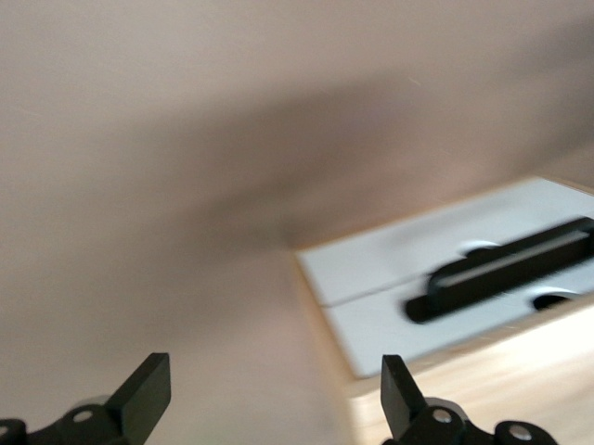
- Need depth of the point at [568, 286] from the camera.
A. 112.9 centimeters B. 57.4 centimeters C. 29.2 centimeters
- C. 29.2 centimeters
- Estimate, in the real 3D scene, the distance from the point at [115, 314] to the point at [140, 71].
A. 14.2 centimeters B. 25.4 centimeters C. 8.0 centimeters D. 45.2 centimeters
- B. 25.4 centimeters
- Of the point at [438, 53] and the point at [349, 236], which is a longer way from the camera?
A. the point at [349, 236] B. the point at [438, 53]
- A. the point at [349, 236]
- Would you say the point at [57, 181] lies more than 69 centimeters from where the camera is?
A. Yes B. No
- B. No
- Checking: how far is the point at [391, 232] from my camera right now?
A. 84.3 centimeters B. 42.1 centimeters
- B. 42.1 centimeters
